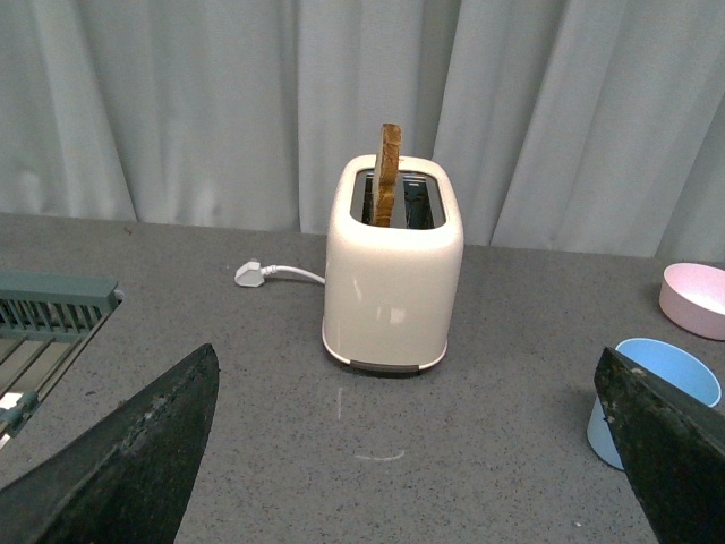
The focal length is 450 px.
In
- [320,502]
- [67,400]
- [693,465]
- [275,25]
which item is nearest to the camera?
[693,465]

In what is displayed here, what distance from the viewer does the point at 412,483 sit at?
377 millimetres

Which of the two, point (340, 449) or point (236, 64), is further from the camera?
point (236, 64)

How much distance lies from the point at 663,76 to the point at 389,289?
1.545ft

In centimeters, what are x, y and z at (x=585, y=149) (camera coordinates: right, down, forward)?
(31.3, -18.2, 63.0)

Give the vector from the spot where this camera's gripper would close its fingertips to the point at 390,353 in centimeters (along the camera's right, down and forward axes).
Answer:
(1.8, 5.6, 34.9)

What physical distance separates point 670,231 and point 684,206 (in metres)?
0.042

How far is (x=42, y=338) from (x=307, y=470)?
0.423 metres

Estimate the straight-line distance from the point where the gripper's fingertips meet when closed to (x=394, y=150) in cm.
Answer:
31.7

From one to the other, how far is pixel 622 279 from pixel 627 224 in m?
0.087

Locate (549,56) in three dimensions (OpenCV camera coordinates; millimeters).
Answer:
(233, -276, 556)

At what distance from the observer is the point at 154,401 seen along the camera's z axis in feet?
0.254

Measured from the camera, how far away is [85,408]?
42.3 cm

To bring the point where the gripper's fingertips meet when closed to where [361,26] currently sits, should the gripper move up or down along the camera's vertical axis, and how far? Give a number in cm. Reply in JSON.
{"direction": "up", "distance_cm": 33.5}

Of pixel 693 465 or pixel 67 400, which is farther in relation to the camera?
pixel 67 400

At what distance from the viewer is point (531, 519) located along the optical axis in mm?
356

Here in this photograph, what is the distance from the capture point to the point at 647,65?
1.846ft

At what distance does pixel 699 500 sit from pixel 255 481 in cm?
35.6

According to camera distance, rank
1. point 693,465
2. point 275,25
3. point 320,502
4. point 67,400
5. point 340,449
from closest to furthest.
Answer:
point 693,465 < point 320,502 < point 340,449 < point 67,400 < point 275,25

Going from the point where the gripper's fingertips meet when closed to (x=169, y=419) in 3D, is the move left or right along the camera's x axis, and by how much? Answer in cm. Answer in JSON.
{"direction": "left", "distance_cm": 4.3}

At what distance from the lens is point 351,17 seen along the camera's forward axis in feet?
1.852

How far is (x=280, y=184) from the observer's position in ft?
2.289

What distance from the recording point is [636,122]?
0.599 metres

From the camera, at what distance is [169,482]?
7.9 centimetres

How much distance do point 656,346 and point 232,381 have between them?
0.404 meters

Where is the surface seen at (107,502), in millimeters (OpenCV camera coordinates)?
(-36, 32, 63)
